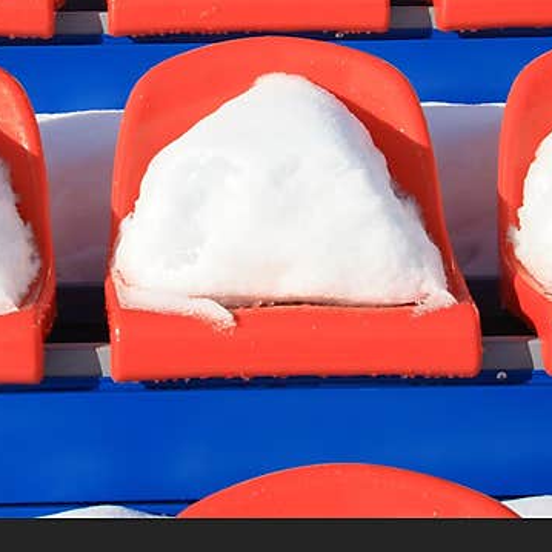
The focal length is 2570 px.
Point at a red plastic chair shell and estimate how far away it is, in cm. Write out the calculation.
Pixel: (348, 495)
Endpoints: (179, 514), (514, 514)
Span in the image = 514 - 179 = 335 px
Physical span ≈ 35.0 cm
Distance from the camera = focal length · physical span / span in the image = 2570 · 35.0 / 335 = 268.5 cm
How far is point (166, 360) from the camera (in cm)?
311.8
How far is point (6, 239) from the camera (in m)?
3.27
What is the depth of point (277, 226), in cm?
319.9
